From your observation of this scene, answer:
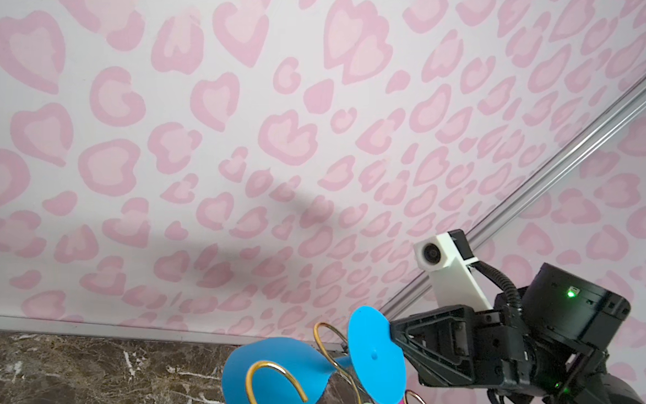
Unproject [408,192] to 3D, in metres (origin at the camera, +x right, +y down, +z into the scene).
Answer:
(0.146, -0.013, 0.734)

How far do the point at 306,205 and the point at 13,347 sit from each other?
451mm

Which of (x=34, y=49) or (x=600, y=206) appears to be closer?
(x=34, y=49)

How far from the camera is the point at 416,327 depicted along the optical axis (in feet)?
1.158

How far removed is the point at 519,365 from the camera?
1.137ft

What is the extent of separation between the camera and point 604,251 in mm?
844

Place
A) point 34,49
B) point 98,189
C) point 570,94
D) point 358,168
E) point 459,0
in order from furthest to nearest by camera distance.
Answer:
point 570,94 > point 358,168 > point 459,0 > point 98,189 > point 34,49

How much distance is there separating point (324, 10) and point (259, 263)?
1.216 feet

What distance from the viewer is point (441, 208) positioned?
0.825 m

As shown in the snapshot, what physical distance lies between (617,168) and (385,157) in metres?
0.510

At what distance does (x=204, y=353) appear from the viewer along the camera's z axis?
60.6cm

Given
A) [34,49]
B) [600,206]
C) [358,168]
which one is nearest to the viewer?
[34,49]

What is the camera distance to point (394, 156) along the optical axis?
2.135 ft

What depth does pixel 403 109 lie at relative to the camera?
596 millimetres

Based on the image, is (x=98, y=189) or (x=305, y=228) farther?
(x=305, y=228)

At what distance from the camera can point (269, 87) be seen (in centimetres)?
44.6

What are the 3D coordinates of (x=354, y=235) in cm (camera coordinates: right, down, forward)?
(5.3, 6.3, 73.1)

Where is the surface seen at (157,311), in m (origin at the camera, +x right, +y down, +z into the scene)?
(-0.276, 0.170, 0.563)

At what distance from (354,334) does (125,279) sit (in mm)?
366

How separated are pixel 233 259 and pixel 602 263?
0.710 meters

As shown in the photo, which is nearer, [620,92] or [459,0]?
[459,0]

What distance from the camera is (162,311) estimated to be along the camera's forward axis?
22.58 inches

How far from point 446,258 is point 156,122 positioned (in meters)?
0.332
